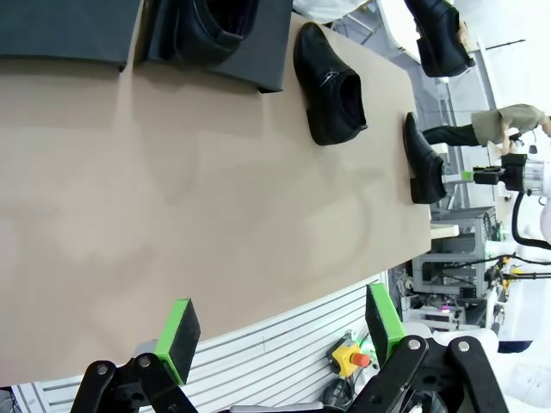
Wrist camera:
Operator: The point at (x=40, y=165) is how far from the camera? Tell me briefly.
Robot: Looks like 11.4 inches.
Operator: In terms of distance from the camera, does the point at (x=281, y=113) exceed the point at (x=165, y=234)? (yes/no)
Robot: Yes
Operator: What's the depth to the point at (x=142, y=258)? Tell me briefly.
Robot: Roughly 14.7 inches from the viewpoint.
